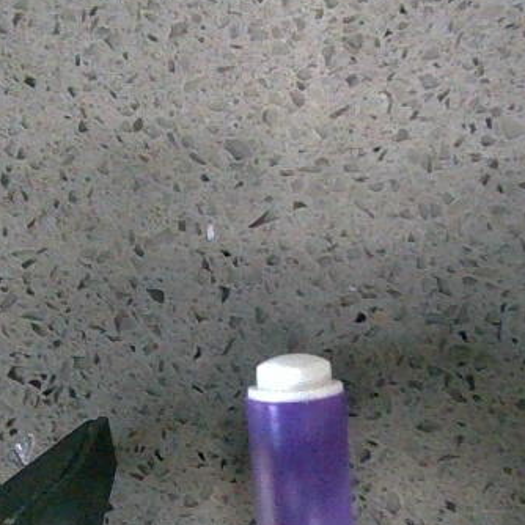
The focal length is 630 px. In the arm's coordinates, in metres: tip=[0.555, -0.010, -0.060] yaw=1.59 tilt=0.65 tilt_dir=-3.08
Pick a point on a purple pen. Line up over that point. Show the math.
Purple pen: pixel (296, 406)
Spot straight below the gripper: (353, 446)
Offset right in the picture ≈ -0.009 m
Offset up in the picture ≈ 0.006 m
Picture right, in the arm's axes = (cos(yaw), sin(yaw)) = (cos(1.59), sin(1.59)) = (-0.019, 1.000)
Picture up, in the arm's axes = (-sin(yaw), cos(yaw)) = (-1.000, -0.019)
Move = offset right * picture right + offset up * picture up = -0.009 * (-0.019, 1.000) + 0.006 * (-1.000, -0.019) = (-0.006, -0.009) m
Goal = tip + move = (0.555, -0.010) + (-0.006, -0.009) = (0.549, -0.019) m
Length of the move = sqrt((-0.006)^2 + (-0.009)^2) = 0.011 m
Lined up to begin with (within 0.02 m)? 0.011 < 0.02, so yes
